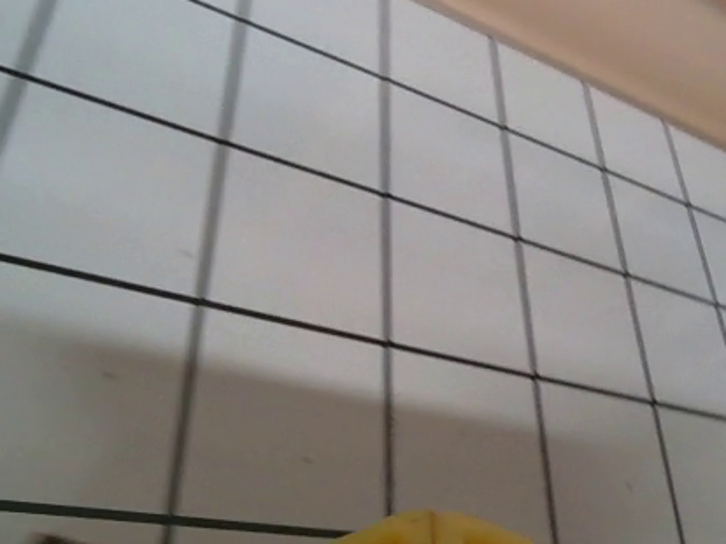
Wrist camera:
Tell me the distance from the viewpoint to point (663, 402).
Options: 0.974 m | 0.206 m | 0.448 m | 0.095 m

0.448 m

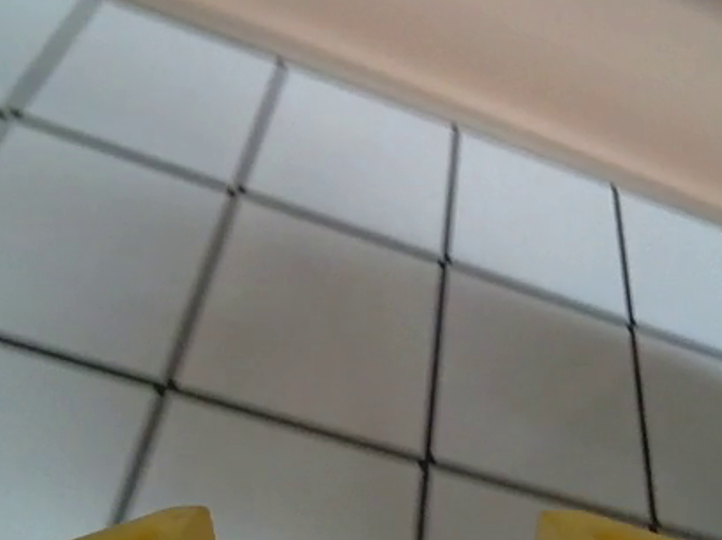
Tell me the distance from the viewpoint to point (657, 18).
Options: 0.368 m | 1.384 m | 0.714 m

0.368 m

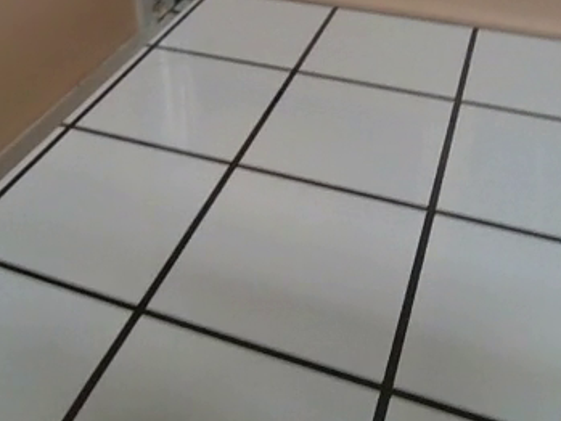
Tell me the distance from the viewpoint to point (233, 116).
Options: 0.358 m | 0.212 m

0.358 m

